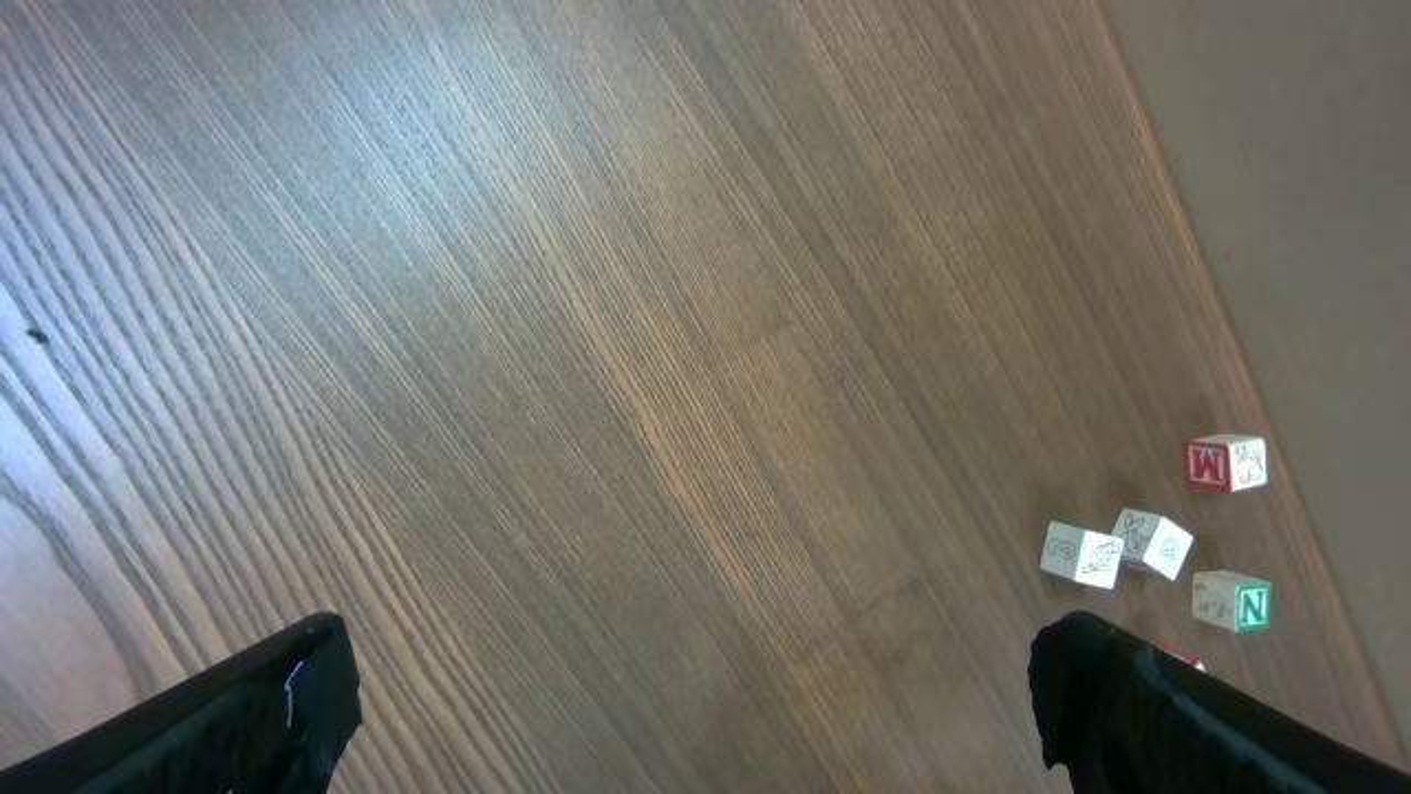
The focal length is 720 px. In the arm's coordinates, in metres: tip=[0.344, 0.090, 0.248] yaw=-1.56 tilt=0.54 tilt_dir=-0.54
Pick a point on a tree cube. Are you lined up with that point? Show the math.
Tree cube: at (1081, 559)
Going straight down, the gripper lands at: (545, 464)
Error right in the picture ≈ 0.298 m
Error up in the picture ≈ -0.058 m
Picture right, in the arm's axes = (cos(yaw), sin(yaw)) = (cos(-1.56), sin(-1.56)) = (0.011, -1.000)
Picture up, in the arm's axes = (-sin(yaw), cos(yaw)) = (1.000, 0.011)
Move = error right × picture right + error up × picture up = 0.298 × (0.011, -1.000) + (-0.058) × (1.000, 0.011) = (-0.055, -0.299) m
Target = tip + move = (0.344, 0.090) + (-0.055, -0.299) = (0.289, -0.209) m
Distance to move = √((-0.055)² + (-0.299)²) = 0.304 m
Lined up (within 0.02 m)? 0.304 ≥ 0.02, so no
